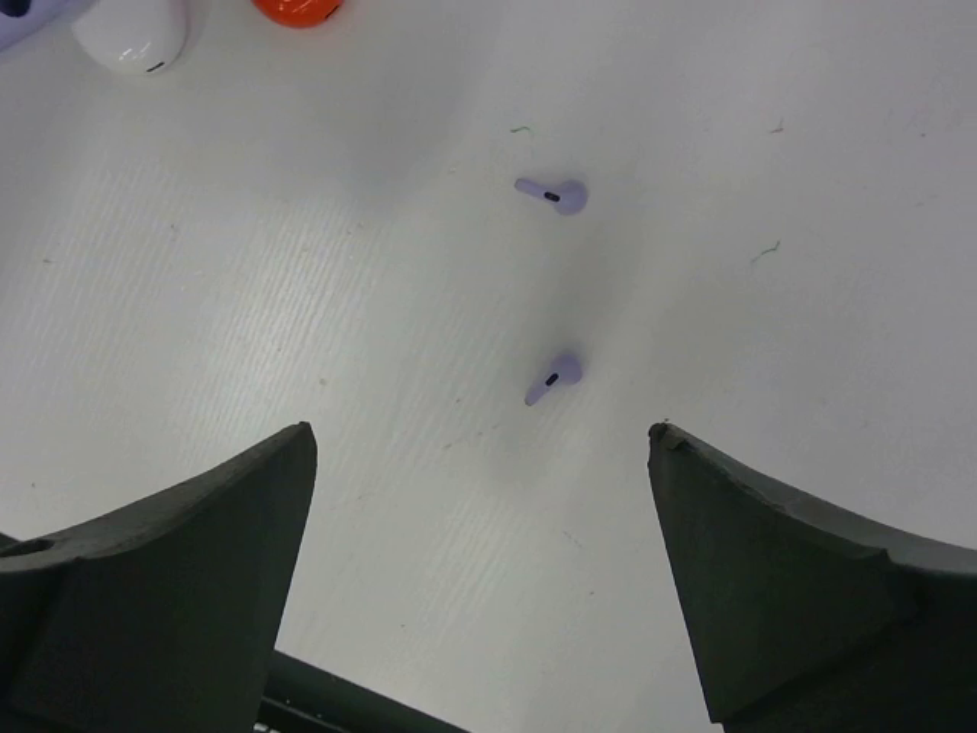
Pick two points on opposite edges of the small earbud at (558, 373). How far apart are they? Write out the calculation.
True size ~ 2.9 cm
Edge pixels: (530, 388), (580, 363)
Apparent size = sqrt((580 - 530)**2 + (388 - 363)**2) = 56 px
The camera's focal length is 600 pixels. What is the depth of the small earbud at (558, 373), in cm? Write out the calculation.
Distance from the camera = focal length * true size / apparent size = 600 * 2.9 / 56 = 31.1 cm
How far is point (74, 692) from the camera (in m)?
0.065
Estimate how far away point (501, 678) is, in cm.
33.1
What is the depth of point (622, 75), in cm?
28.2
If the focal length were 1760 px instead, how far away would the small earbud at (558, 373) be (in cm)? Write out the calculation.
Distance from the camera = focal length * true size / apparent size = 1760 * 2.9 / 56 = 91.1 cm
